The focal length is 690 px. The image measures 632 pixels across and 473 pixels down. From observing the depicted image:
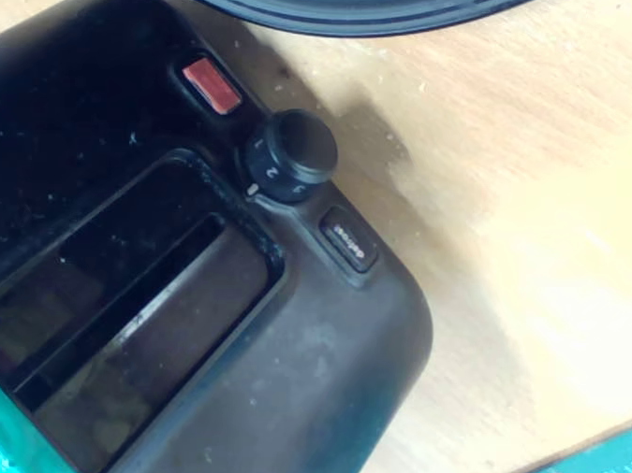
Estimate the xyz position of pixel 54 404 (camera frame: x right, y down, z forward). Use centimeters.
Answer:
(-7.4, 4.9, 19.3)

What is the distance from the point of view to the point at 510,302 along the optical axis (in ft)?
1.091

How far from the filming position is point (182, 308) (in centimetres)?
23.4

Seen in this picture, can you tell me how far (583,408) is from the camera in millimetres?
344

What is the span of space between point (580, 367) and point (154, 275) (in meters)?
0.202

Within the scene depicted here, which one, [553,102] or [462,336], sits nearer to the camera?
[553,102]

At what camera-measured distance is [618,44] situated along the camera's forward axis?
0.247 metres

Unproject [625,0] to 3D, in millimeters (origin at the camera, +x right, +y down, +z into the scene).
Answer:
(97, -75, 238)

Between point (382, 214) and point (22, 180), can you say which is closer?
point (22, 180)

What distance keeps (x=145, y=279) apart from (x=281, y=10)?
0.121m

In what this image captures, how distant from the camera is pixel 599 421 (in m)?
0.343

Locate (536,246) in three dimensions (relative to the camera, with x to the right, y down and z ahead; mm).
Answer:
(90, 4, 309)

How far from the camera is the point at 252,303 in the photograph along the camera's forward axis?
0.252 m

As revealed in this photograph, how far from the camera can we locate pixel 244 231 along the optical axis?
266 millimetres

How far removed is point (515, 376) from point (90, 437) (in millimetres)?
227

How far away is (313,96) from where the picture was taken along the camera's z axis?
328 millimetres

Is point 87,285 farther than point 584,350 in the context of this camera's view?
No

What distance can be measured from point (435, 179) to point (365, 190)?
3.8cm

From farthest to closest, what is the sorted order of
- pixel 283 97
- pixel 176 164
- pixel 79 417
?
pixel 283 97 → pixel 176 164 → pixel 79 417

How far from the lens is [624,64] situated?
0.250 m

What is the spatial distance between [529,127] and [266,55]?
12.2cm

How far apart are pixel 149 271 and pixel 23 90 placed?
78 mm

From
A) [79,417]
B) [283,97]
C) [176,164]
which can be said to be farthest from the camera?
[283,97]
